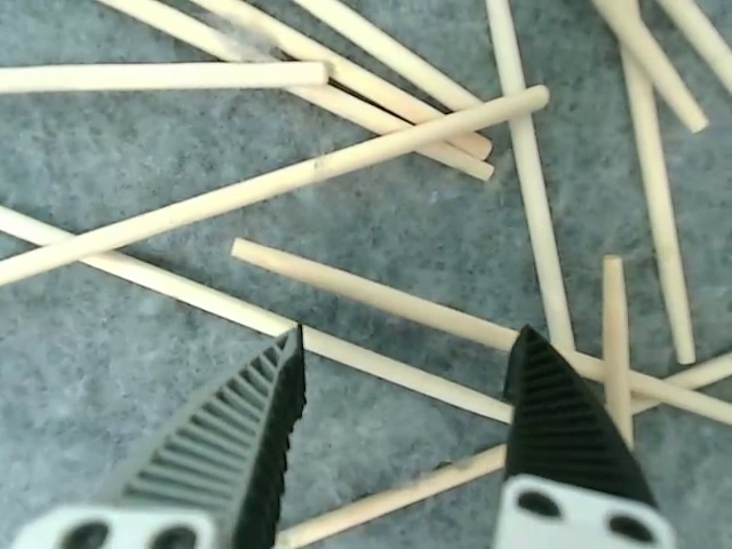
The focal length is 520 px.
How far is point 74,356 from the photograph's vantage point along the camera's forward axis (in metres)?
0.153

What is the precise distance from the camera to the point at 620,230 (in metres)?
0.153

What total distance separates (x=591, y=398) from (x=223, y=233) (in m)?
0.106

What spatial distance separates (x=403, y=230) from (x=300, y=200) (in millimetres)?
32

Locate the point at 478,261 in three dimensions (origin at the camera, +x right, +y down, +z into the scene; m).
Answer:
(0.034, -0.005, 0.154)

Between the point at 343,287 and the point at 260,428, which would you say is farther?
the point at 343,287

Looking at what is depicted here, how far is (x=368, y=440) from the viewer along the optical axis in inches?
6.24

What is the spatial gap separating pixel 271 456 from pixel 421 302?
65mm

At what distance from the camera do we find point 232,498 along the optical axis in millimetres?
81

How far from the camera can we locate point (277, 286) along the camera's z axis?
0.503 ft

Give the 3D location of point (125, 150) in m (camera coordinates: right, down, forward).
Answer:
(-0.068, -0.036, 0.148)

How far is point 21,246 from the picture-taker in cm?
15.0

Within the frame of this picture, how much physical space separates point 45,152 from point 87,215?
0.068 feet

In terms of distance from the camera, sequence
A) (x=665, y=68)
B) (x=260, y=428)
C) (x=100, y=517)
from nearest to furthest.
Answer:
1. (x=100, y=517)
2. (x=260, y=428)
3. (x=665, y=68)

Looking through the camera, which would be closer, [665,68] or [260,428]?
[260,428]

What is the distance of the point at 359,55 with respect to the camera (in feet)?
0.467

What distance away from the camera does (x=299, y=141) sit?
149mm

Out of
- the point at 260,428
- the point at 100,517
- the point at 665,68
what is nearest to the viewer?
the point at 100,517

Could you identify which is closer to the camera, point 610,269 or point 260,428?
point 260,428

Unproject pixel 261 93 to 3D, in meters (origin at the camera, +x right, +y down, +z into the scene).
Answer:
(-0.029, -0.052, 0.146)

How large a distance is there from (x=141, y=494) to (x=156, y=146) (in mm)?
101

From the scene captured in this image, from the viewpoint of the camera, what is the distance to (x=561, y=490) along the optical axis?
0.256ft

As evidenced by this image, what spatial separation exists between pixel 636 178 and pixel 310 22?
10.3 cm
